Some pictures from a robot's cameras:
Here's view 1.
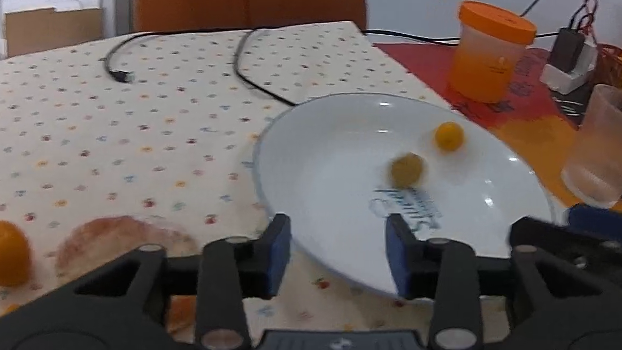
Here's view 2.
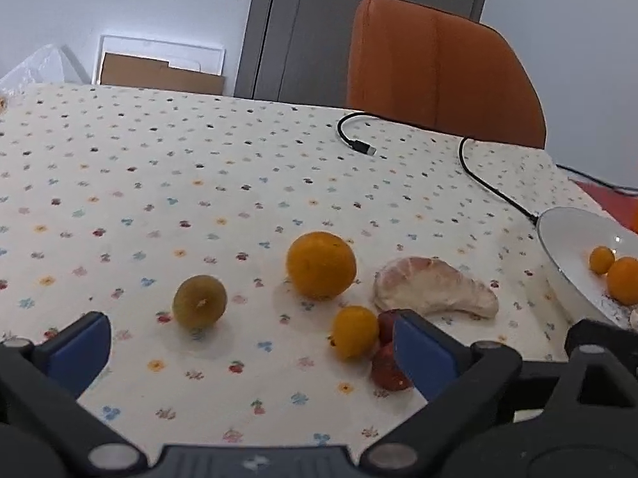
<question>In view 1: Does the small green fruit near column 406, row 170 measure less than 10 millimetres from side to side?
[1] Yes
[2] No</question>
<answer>2</answer>
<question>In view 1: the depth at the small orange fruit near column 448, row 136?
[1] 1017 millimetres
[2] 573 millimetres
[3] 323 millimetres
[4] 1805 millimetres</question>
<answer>3</answer>
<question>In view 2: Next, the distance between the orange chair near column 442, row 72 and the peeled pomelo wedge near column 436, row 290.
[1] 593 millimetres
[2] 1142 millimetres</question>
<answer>1</answer>
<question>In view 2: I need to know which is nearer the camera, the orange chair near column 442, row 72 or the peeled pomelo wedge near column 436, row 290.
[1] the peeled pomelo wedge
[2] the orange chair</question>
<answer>1</answer>
